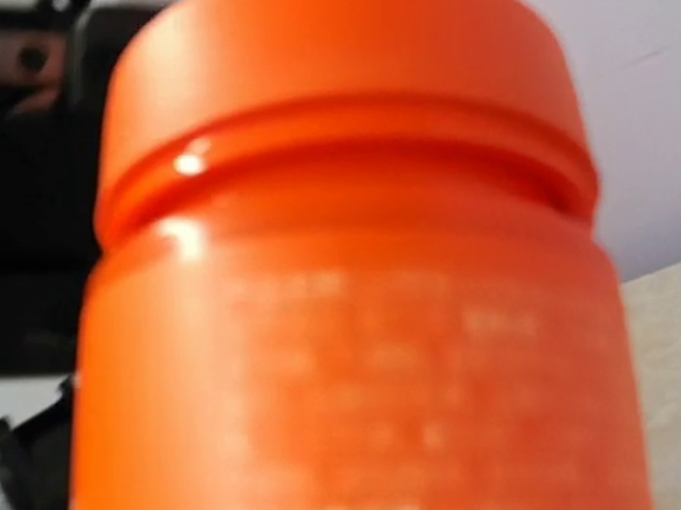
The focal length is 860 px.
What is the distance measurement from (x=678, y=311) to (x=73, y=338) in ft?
1.982

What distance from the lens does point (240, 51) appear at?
70 millimetres

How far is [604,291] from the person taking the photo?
0.070 m

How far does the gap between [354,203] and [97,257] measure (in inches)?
4.09

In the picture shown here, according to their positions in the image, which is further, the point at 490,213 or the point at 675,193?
the point at 675,193

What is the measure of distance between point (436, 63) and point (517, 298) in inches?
0.81

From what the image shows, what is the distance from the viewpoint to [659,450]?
52.3cm

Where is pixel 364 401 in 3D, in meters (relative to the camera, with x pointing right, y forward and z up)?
(0.002, 0.056, -0.010)

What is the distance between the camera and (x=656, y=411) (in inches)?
22.03

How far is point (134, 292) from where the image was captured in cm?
6.6

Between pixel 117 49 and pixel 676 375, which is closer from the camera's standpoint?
pixel 117 49

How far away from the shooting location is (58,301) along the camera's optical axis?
151 mm

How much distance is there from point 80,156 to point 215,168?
96 mm

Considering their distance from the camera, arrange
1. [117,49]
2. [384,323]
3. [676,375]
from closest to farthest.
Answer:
[384,323]
[117,49]
[676,375]

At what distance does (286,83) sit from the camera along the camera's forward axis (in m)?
0.067

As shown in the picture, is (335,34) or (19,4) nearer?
(335,34)

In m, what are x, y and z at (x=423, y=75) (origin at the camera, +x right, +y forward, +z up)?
(0.007, 0.067, 0.014)

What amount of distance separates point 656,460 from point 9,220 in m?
0.468

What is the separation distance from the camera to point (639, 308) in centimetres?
69.2

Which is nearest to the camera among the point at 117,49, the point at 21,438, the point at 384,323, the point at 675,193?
the point at 384,323

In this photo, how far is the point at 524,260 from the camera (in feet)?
0.208

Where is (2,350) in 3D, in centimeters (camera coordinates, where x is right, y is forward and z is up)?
(-6.0, 14.8, -1.7)
